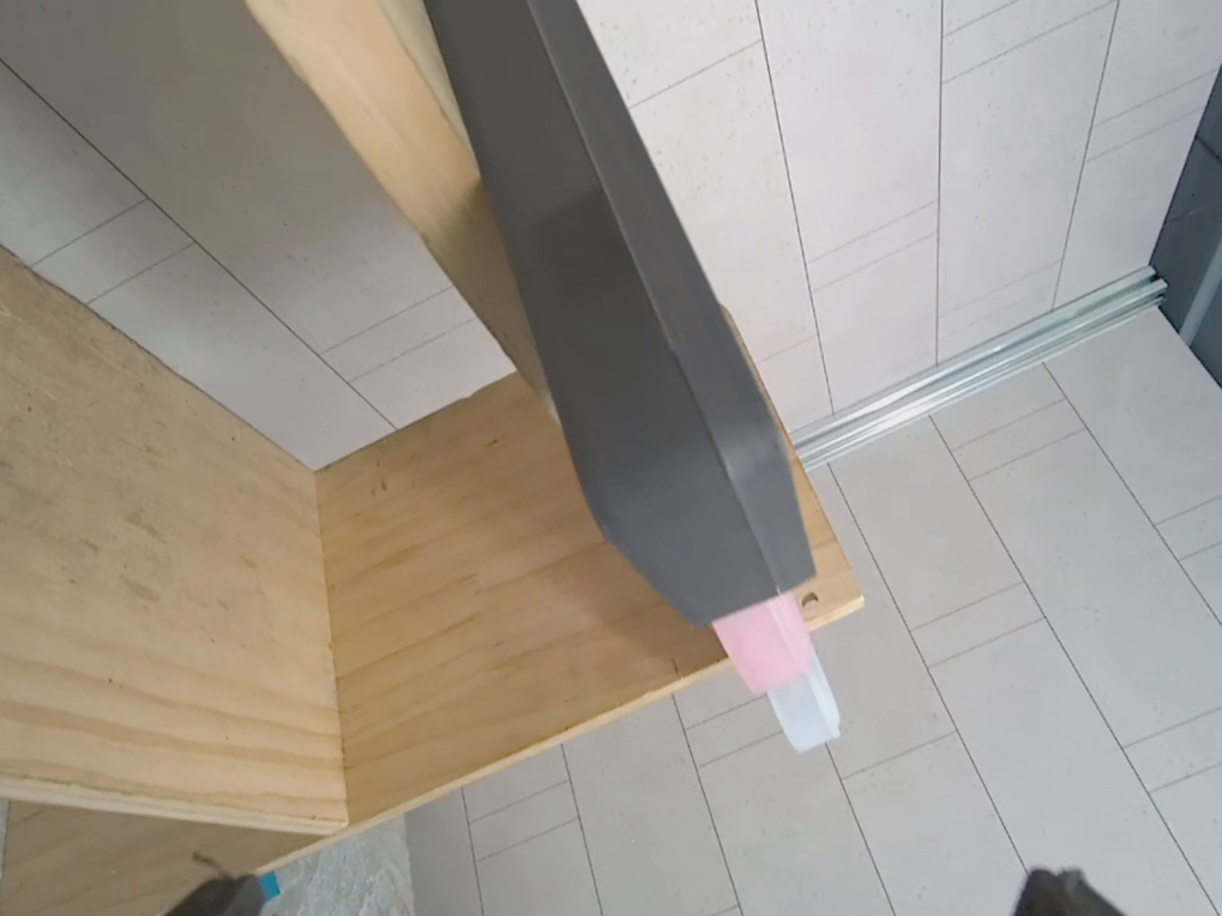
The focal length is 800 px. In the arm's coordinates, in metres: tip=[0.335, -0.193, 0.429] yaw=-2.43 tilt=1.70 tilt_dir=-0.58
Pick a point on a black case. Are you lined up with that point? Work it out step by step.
Black case: at (597, 228)
Going straight down, the gripper lands: left of the picture
Error right in the picture ~ -0.072 m (measured parallel to the ground, though from here the point appears right of the landing spot)
Error up in the picture ~ 0.039 m
Picture right, in the arm's axes = (cos(yaw), sin(yaw)) = (cos(-2.43), sin(-2.43)) = (-0.757, -0.653)
Picture up, in the arm's axes = (-sin(yaw), cos(yaw)) = (0.653, -0.757)
Move = error right * picture right + error up * picture up = -0.072 * (-0.757, -0.653) + 0.039 * (0.653, -0.757) = (0.080, 0.017) m
Target = tip + move = (0.335, -0.193) + (0.080, 0.017) = (0.415, -0.176) m
Length of the move = sqrt(0.080**2 + 0.017**2) = 0.082 m
Lined up (within 0.02 m)? 0.082 >= 0.02, so no
